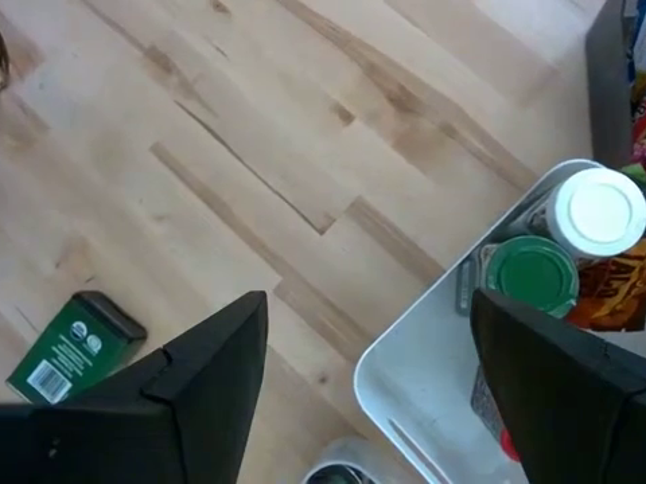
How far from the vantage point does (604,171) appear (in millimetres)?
212

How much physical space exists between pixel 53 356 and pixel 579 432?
347 millimetres

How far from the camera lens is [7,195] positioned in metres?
0.371

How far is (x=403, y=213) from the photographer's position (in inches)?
13.09

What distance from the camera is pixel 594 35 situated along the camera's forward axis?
31.9 cm

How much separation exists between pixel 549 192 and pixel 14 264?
1.313ft

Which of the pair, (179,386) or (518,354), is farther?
(518,354)

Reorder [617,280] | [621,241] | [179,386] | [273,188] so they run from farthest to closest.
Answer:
1. [273,188]
2. [617,280]
3. [621,241]
4. [179,386]

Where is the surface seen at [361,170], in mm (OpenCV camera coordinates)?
(30, -56, 340)

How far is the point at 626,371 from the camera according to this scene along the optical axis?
0.215ft

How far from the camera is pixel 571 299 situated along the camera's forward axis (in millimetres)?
206

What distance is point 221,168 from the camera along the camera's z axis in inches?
13.90

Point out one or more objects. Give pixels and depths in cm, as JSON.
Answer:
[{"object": "white bin", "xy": [415, 363], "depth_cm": 31.5}, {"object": "white-lidded jar", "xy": [603, 211], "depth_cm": 20.9}]

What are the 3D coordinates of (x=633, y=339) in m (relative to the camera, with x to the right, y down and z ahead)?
(0.214, 0.067, 0.293)

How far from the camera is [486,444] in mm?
303

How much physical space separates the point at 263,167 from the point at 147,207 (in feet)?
0.325

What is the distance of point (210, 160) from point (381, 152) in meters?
0.137

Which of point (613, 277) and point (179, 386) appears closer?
point (179, 386)
